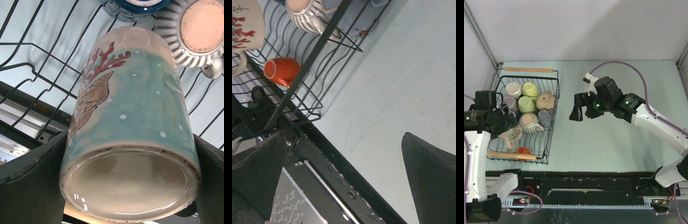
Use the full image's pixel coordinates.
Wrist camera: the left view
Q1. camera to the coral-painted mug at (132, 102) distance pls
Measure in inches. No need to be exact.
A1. approx. 4 in

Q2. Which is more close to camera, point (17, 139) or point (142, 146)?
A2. point (142, 146)

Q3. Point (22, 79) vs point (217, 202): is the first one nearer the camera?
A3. no

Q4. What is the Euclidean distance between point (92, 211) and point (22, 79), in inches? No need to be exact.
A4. approx. 11 in

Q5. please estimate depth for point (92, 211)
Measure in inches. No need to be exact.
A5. approx. 4 in

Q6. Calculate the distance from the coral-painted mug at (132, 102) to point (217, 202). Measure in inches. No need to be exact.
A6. approx. 2 in

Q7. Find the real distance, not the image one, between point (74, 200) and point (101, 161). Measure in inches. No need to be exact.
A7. approx. 1 in

